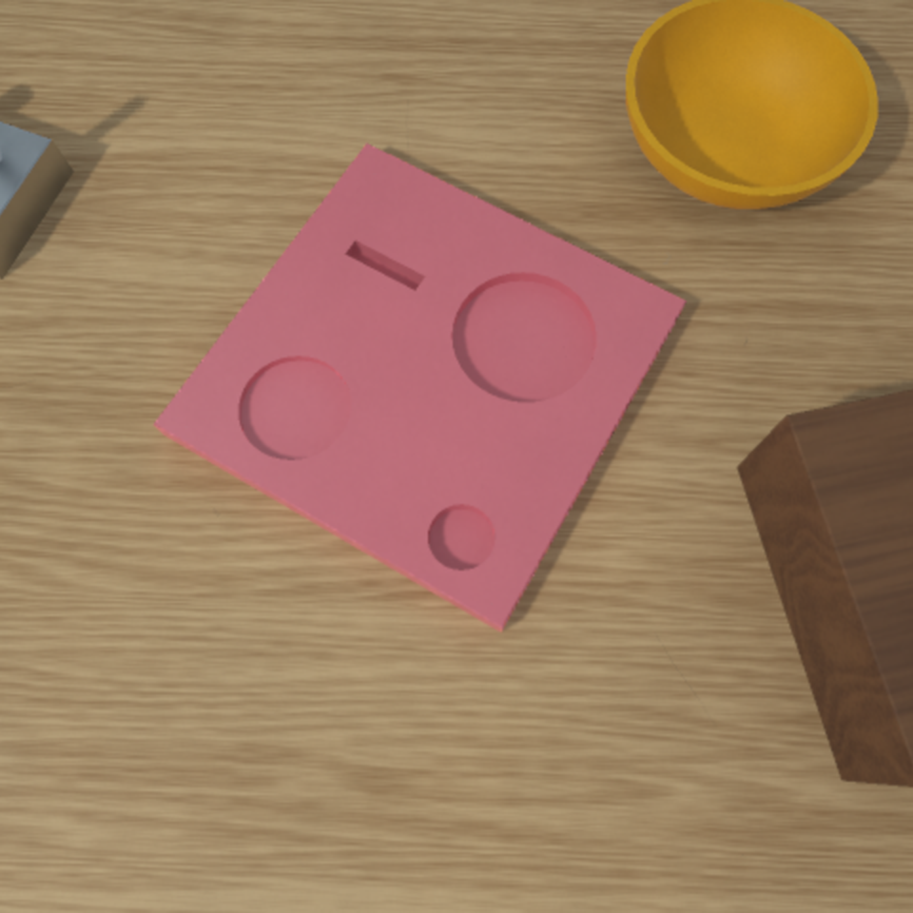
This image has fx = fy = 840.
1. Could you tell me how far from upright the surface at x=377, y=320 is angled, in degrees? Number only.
90
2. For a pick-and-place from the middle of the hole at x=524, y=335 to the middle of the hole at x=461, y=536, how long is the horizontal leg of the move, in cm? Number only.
7.1
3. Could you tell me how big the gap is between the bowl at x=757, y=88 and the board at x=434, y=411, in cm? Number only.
3.3
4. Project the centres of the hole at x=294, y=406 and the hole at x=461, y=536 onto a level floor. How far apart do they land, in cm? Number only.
6.8
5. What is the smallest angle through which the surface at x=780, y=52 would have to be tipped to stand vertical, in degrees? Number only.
32
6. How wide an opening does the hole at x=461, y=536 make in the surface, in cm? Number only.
2.0
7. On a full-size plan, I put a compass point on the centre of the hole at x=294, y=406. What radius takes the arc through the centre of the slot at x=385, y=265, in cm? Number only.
5.8
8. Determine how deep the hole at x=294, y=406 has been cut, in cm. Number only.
0.3
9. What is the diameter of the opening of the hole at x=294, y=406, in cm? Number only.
3.6
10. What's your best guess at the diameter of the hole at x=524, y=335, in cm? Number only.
4.7
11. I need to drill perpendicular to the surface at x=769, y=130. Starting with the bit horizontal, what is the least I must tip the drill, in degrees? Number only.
90
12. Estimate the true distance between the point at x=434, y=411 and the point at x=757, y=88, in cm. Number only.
17.7
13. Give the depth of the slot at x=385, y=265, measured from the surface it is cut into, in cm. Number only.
0.6
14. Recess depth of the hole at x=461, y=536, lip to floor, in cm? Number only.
0.6
